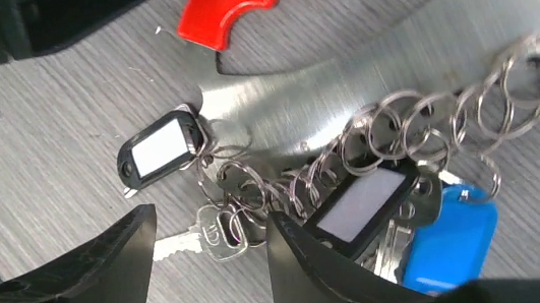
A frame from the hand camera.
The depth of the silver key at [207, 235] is 17.1 cm.
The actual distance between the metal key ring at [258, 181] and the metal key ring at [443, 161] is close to 6.4 cm.
